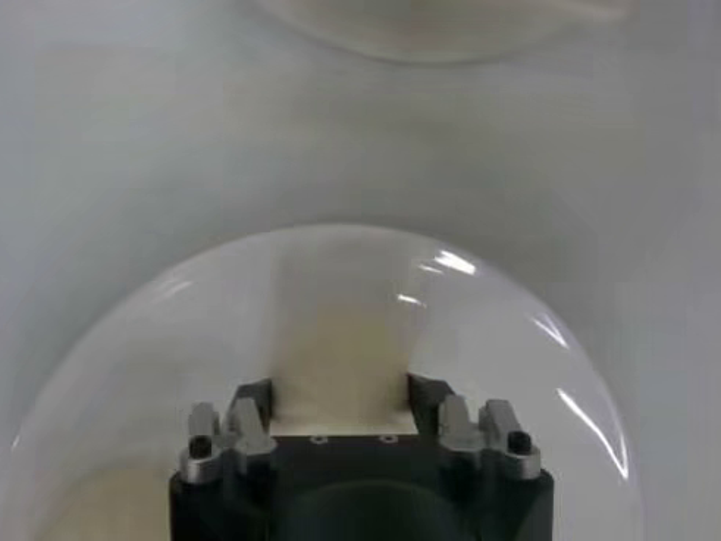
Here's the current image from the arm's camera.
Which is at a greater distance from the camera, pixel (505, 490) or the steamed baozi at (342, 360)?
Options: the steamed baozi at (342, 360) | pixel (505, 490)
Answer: the steamed baozi at (342, 360)
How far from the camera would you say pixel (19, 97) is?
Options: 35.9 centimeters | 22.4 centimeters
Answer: 22.4 centimeters
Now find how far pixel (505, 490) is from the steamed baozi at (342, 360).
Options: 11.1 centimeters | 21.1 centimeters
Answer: 11.1 centimeters
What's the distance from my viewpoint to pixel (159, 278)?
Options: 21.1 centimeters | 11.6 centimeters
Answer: 21.1 centimeters
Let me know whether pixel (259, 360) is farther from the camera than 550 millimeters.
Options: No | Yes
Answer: No
